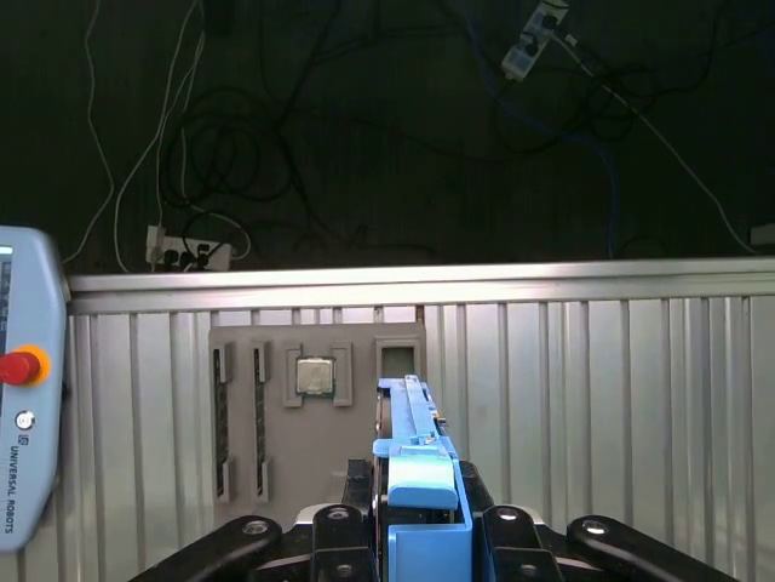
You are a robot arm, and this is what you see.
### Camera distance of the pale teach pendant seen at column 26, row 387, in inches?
16.7 inches.

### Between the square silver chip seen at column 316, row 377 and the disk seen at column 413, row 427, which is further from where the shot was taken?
The square silver chip.

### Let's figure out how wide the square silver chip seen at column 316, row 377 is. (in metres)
0.034 metres.

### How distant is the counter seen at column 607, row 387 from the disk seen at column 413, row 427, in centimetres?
36.1 centimetres.

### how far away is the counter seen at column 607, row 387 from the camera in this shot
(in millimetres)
461 millimetres.

